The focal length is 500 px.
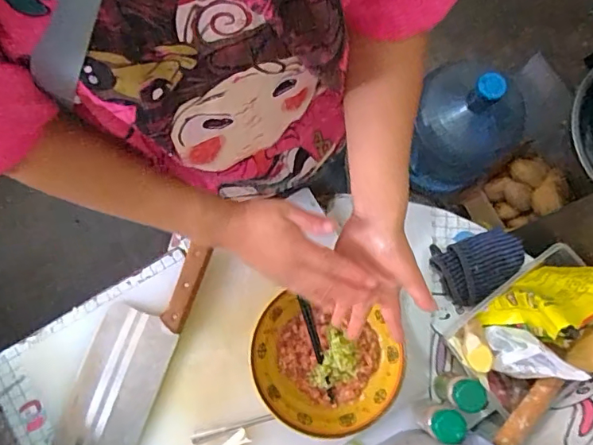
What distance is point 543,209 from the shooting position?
116.5 cm

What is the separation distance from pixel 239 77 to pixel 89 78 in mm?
101

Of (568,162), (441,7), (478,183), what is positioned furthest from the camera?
(478,183)

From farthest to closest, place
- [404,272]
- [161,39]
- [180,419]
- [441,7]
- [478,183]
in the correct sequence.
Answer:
[478,183], [180,419], [404,272], [441,7], [161,39]

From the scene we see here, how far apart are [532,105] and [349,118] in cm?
79.7

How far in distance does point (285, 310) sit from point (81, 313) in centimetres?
28.0

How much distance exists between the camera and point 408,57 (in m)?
0.429

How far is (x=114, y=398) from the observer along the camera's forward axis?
64.7cm

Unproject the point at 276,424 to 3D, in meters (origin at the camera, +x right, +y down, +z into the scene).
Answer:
(-0.026, 0.260, 0.644)

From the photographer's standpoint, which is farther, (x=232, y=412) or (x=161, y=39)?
(x=232, y=412)

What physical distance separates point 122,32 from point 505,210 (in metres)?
1.103

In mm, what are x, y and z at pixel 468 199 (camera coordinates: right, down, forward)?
(435, -59, 1243)

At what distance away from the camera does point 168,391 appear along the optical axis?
65.0 centimetres

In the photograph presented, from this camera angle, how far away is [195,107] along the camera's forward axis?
14.99 inches

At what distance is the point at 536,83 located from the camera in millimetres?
1060

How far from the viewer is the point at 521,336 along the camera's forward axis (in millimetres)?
560

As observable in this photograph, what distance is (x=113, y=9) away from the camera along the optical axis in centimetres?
29.2

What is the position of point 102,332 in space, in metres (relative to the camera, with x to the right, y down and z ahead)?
(-0.257, 0.145, 0.668)

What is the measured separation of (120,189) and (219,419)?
13.51 inches

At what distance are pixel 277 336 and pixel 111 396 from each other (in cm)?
22.7

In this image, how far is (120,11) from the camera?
293 millimetres

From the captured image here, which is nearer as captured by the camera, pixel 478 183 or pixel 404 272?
pixel 404 272

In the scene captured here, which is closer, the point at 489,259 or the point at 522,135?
the point at 489,259
